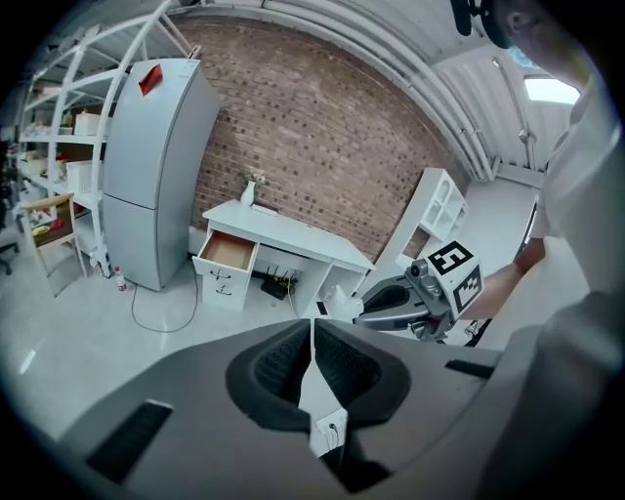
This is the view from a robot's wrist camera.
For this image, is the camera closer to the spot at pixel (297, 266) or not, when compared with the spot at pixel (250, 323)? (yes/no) No.
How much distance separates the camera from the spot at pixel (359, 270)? 4.2 ft.
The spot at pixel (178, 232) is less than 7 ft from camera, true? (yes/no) Yes.
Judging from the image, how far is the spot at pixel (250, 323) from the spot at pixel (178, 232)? 3.5 ft.
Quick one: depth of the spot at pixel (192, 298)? 3.5 ft.
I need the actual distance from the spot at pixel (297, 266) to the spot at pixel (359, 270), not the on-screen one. 2.5 ft.
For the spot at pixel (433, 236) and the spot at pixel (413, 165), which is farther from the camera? The spot at pixel (433, 236).
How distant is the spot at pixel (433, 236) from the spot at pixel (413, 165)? 4.1 ft.
